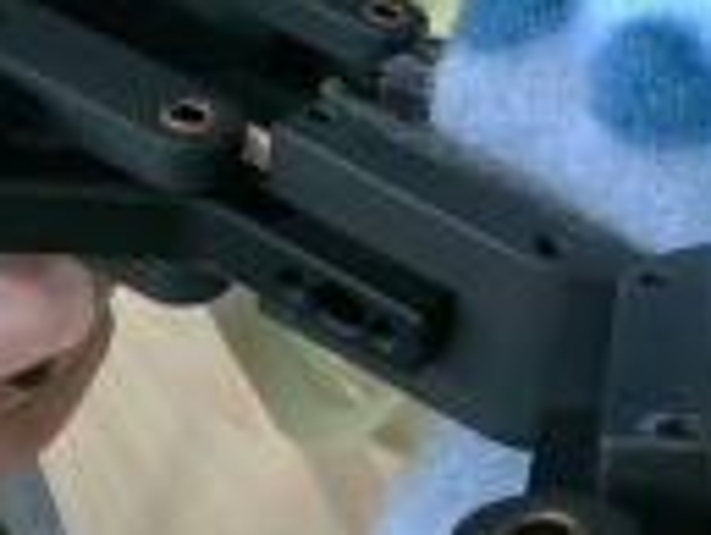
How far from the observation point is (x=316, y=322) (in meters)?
0.11

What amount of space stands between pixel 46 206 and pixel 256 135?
0.02 metres

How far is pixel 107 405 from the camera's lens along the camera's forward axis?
0.42 metres

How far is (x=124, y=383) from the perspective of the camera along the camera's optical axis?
42.3cm

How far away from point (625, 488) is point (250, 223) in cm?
5.3

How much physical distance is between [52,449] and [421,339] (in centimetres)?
35.3

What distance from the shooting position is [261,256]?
0.357 feet

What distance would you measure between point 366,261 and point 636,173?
27mm

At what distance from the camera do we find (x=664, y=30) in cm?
11.6

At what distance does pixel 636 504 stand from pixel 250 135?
0.06 meters

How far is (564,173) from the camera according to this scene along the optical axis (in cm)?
10.9

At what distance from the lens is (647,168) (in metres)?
0.11

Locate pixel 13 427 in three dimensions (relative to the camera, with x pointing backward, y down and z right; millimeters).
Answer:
(-195, 23, -48)

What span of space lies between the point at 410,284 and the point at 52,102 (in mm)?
44

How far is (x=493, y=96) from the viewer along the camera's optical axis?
0.11 metres

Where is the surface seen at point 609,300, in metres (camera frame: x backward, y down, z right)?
(-0.092, 0.003, 0.020)

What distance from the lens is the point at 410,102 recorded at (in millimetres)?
145

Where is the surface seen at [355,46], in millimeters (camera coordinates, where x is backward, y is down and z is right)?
(-149, -27, 1)
